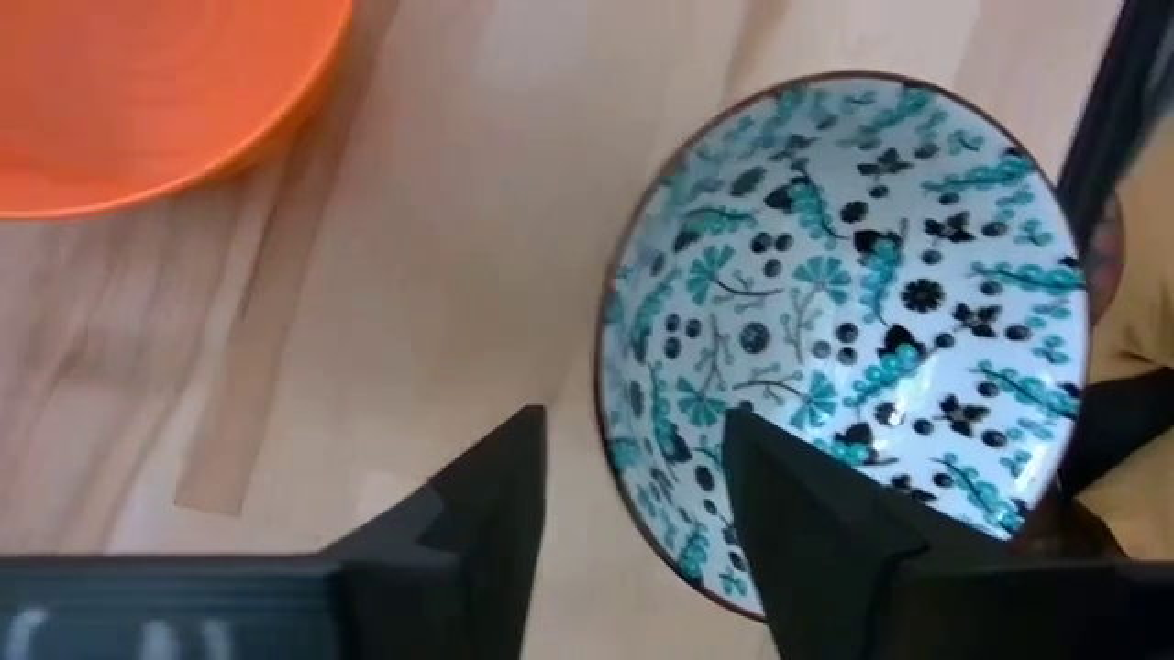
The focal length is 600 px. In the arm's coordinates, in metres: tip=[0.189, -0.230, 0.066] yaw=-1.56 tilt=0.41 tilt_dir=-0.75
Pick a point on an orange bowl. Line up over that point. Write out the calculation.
Orange bowl: pixel (156, 85)
Where the gripper would land: (625, 426)
Offset right in the image ≈ -0.098 m
Offset up in the image ≈ 0.077 m
Image right, in the arm's axes = (cos(yaw), sin(yaw)) = (cos(-1.56), sin(-1.56)) = (0.011, -1.000)
Image up, in the arm's axes = (-sin(yaw), cos(yaw)) = (1.000, 0.011)
Move = offset right × image right + offset up × image up = -0.098 × (0.011, -1.000) + 0.077 × (1.000, 0.011) = (0.076, 0.099) m
New position = tip + move = (0.189, -0.230) + (0.076, 0.099) = (0.265, -0.131) m
Length of the move = √(0.076² + 0.099²) = 0.125 m
Lined up already (within 0.02 m)? 0.125 ≥ 0.02, so no
